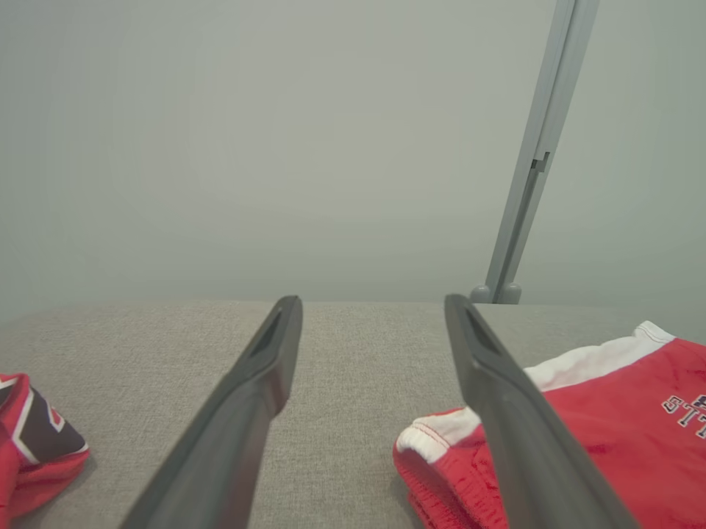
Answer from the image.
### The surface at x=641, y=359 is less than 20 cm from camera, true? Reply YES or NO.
NO

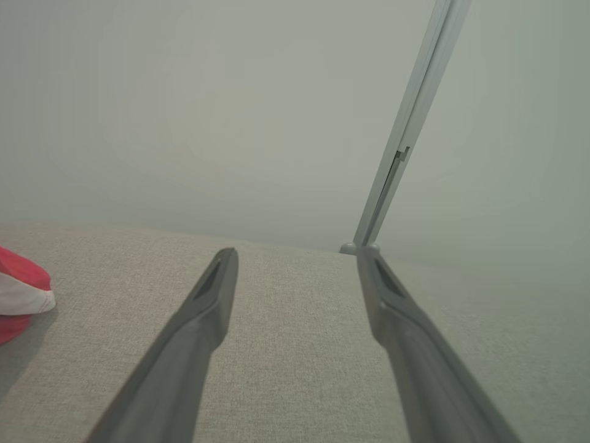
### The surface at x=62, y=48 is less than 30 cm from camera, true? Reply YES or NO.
NO

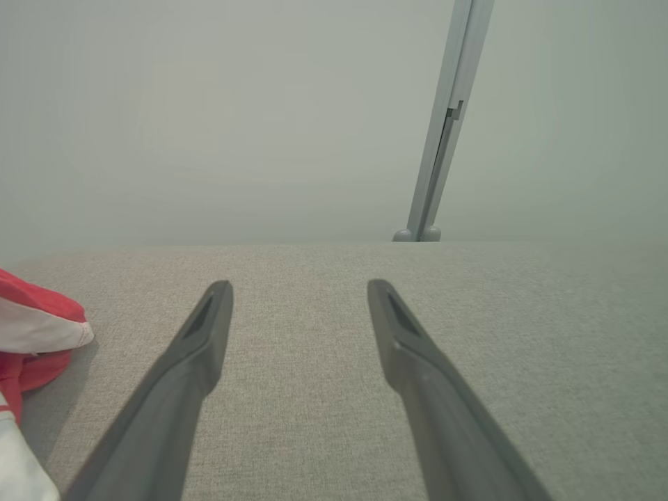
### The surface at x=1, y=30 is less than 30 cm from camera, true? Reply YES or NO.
NO

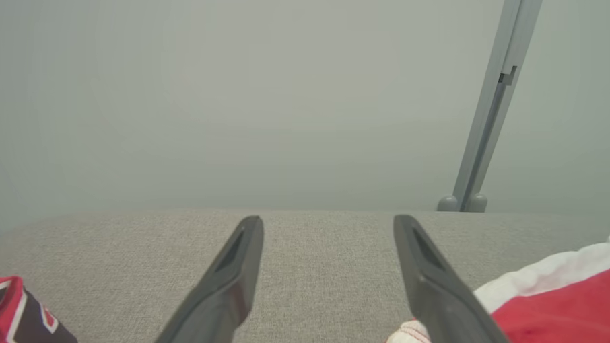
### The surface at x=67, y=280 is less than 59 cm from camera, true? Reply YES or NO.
YES

